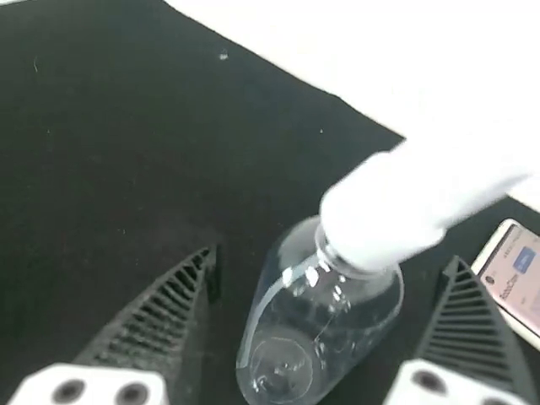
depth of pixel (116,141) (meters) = 0.25
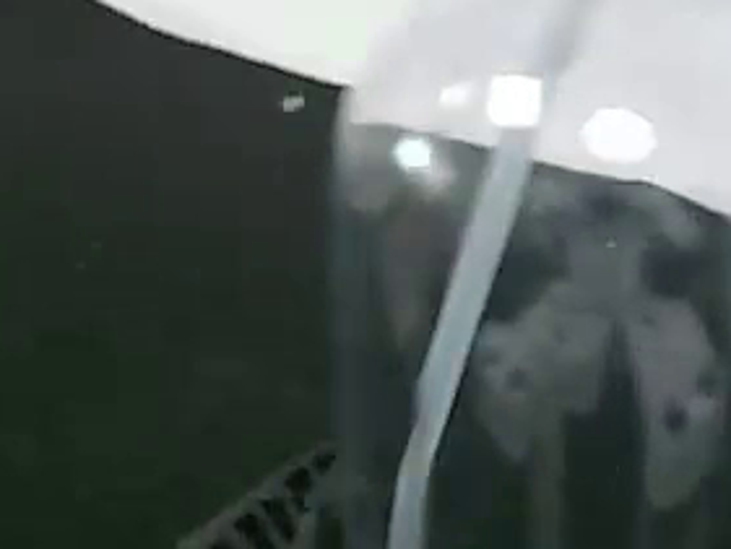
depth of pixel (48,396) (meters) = 0.19
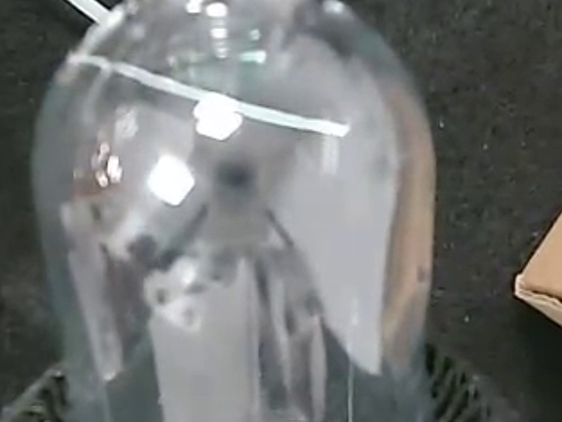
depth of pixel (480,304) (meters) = 0.16
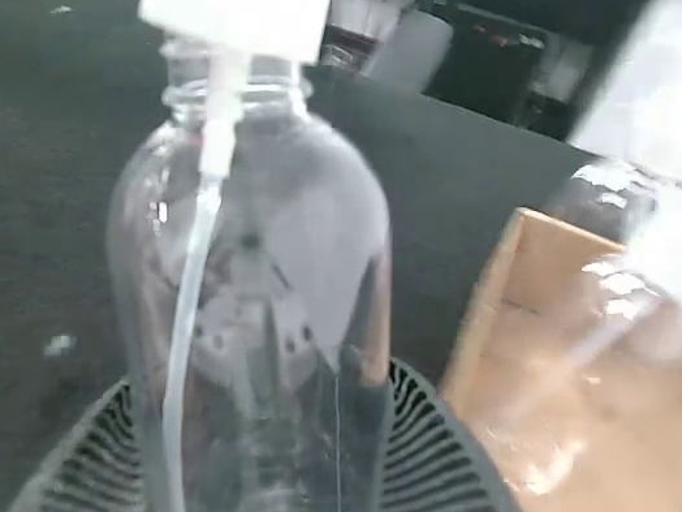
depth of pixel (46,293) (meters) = 0.23
